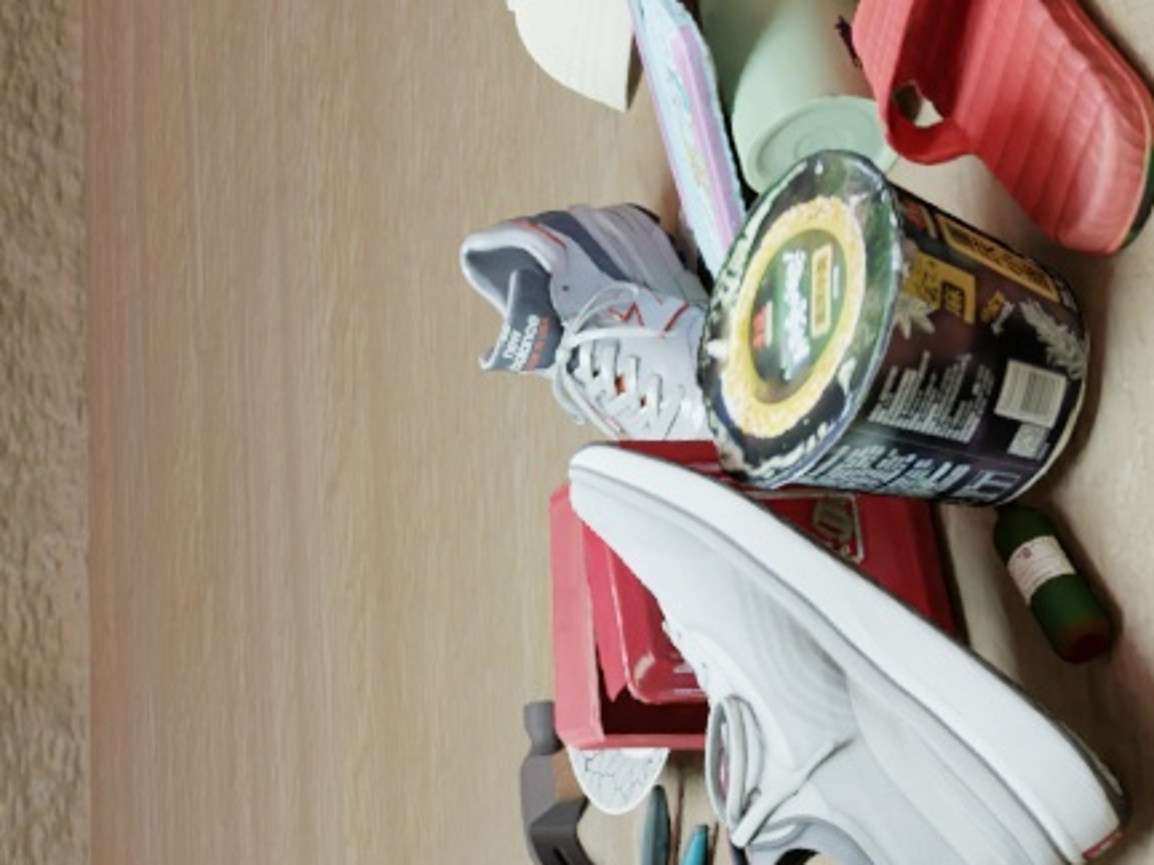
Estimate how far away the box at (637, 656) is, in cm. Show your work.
Opposite edges: (549, 603), (960, 603)
Physical size: about 18.2 cm
Apparent size = 960 - 549 = 411 px
Focal length: about 2450 px
Depth = focal length * physical size / apparent size = 2450 * 18.2 / 411 = 108.5 cm
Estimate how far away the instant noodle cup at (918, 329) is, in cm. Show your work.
Opposite edges: (699, 346), (1094, 346)
Physical size: about 15.7 cm
Apparent size = 1094 - 699 = 395 px
Depth = focal length * physical size / apparent size = 2450 * 15.7 / 395 = 97.4 cm
